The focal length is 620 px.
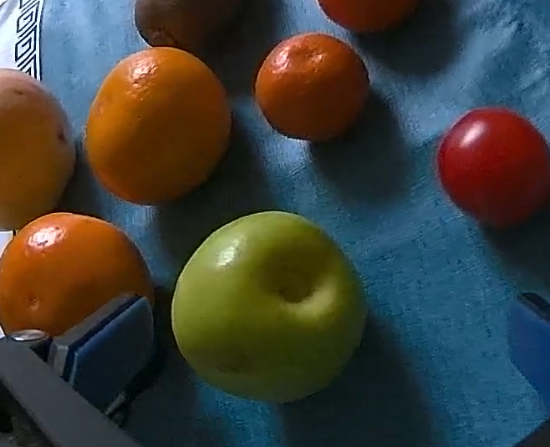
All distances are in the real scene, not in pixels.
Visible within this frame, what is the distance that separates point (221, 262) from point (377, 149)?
7.2 centimetres

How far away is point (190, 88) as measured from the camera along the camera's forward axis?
8.46 inches

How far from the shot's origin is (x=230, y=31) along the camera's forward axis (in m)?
0.261

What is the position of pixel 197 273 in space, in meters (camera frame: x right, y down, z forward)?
(-0.021, 0.014, 0.168)

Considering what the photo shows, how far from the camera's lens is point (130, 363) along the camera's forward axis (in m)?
0.126

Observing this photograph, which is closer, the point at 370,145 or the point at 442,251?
the point at 442,251

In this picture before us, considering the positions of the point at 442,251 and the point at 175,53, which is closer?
the point at 442,251

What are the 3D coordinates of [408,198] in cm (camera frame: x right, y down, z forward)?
(4.2, -0.8, 19.4)

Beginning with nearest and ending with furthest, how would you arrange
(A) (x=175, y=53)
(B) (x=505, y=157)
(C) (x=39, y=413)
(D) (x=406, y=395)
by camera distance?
(C) (x=39, y=413) → (B) (x=505, y=157) → (D) (x=406, y=395) → (A) (x=175, y=53)

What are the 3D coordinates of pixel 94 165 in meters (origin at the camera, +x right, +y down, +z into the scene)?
(-0.068, -0.021, 0.229)

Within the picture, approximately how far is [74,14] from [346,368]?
0.867ft

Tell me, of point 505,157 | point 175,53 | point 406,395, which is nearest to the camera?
point 505,157

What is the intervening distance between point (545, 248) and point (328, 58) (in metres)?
0.090

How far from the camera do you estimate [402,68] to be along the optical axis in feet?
0.687

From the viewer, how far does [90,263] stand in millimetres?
208

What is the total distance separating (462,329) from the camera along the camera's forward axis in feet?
0.568

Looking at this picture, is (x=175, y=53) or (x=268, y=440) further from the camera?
(x=175, y=53)

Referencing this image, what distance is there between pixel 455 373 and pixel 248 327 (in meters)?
0.062

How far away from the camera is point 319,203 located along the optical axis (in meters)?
0.212

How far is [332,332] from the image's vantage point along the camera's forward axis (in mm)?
163

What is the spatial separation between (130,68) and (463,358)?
15.2cm

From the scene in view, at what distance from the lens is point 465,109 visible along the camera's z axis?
0.192 m

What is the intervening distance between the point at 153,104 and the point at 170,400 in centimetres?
10.7
